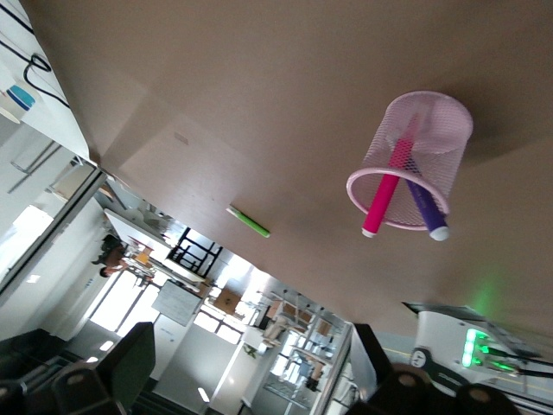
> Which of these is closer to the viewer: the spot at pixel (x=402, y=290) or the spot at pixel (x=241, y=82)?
spot at pixel (x=241, y=82)
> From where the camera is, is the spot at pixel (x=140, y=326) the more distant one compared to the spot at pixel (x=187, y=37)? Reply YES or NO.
NO
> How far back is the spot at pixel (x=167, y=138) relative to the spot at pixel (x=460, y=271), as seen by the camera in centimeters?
11.6
